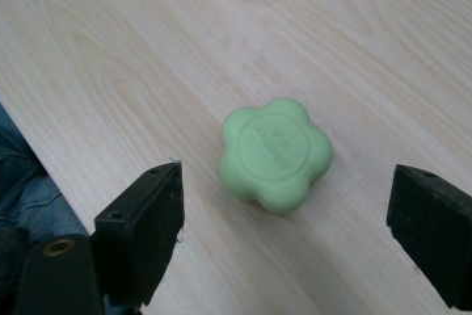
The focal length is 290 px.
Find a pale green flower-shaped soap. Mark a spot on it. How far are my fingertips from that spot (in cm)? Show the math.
Where the fingertips would meet: at (280, 174), depth ≈ 11.2 cm
Pale green flower-shaped soap: at (275, 158), depth ≈ 15.1 cm
Forward = object depth - fingertip depth = 15.1 - 11.2 = 3.9 cm
Right of the fingertips ≈ 0.1 cm
Down from the fingertips ≈ -0.6 cm
Distance = √(forward² + right² + down²) = √(3.9² + 0.1² + (-0.6)²) = 3.9 cm
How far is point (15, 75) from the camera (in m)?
0.20
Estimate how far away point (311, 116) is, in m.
0.20
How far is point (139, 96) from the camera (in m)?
0.20
